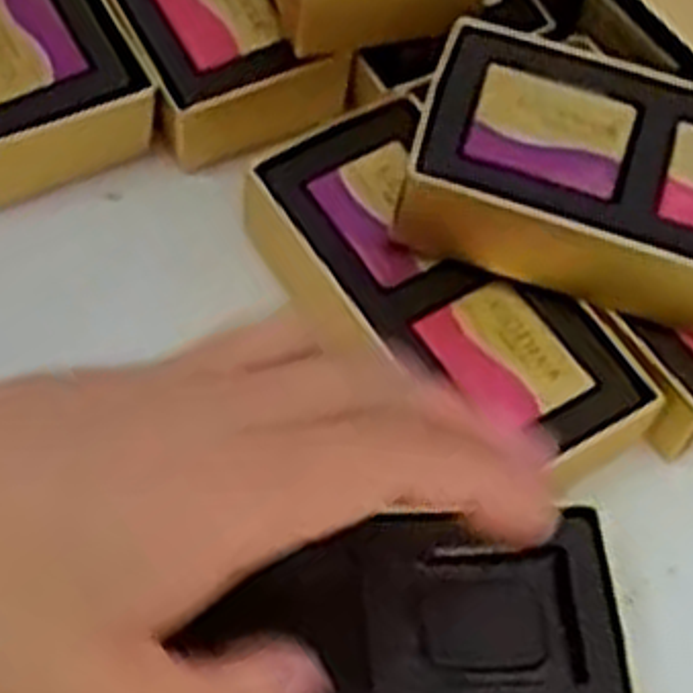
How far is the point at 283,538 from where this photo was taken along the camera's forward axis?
0.866 feet

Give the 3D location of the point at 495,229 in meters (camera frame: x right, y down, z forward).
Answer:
(0.037, -0.029, 0.366)

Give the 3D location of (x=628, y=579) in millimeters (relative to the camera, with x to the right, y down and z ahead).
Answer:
(71, 59, 374)

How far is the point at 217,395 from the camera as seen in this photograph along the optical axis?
0.28 meters

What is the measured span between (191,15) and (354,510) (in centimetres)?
20.1

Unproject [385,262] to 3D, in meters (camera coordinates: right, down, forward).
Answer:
(0.010, -0.022, 0.386)

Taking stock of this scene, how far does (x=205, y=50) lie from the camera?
0.41 meters

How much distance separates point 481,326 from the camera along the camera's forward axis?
0.38m

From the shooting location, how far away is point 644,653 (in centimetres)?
36.7

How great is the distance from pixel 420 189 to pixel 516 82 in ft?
0.13

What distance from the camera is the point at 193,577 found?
0.856ft

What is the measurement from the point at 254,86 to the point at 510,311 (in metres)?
0.10

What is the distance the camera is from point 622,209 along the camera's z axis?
14.24 inches

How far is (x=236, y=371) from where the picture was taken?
28.6cm

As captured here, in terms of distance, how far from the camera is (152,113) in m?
0.41

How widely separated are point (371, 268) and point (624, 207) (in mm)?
67
